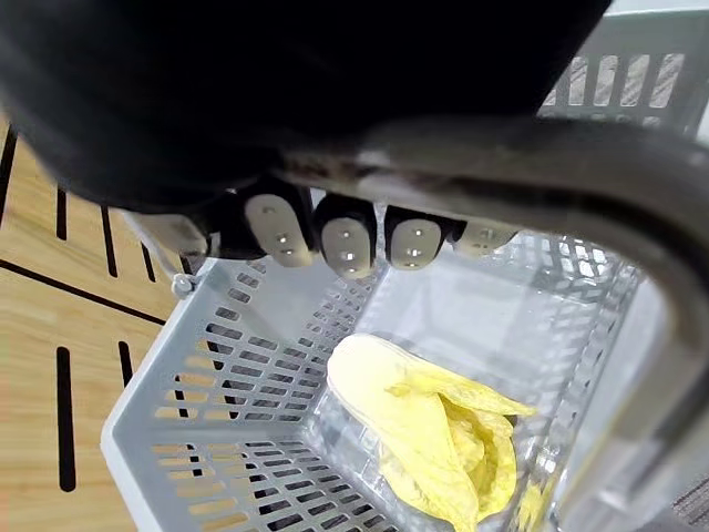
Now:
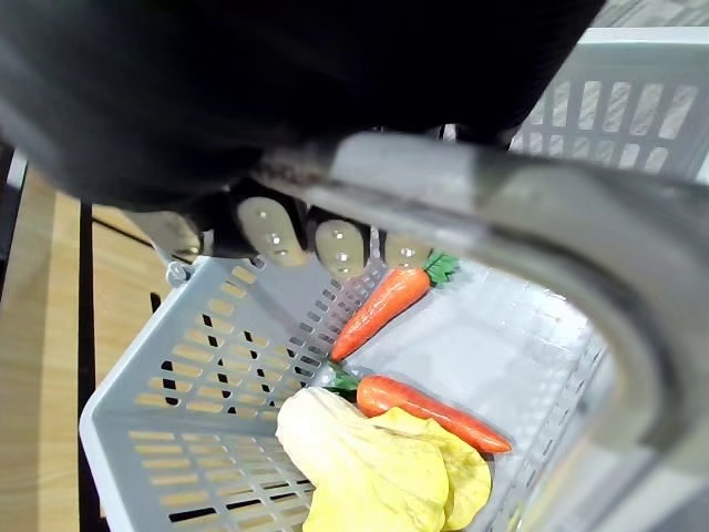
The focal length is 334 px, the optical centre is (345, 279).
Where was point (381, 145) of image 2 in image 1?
moved
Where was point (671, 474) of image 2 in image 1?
out of view
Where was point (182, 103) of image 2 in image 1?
on the gripper
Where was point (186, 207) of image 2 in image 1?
on the gripper
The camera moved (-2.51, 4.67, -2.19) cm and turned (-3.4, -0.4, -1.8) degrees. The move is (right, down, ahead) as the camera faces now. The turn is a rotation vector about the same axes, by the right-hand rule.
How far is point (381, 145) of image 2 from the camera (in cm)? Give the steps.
Match in image 1: it moved, so can't triangulate
Estimated depth ≈ 5.7 cm
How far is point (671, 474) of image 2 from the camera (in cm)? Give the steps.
Match in image 1: out of view, so can't triangulate
Estimated depth ≈ 5.1 cm
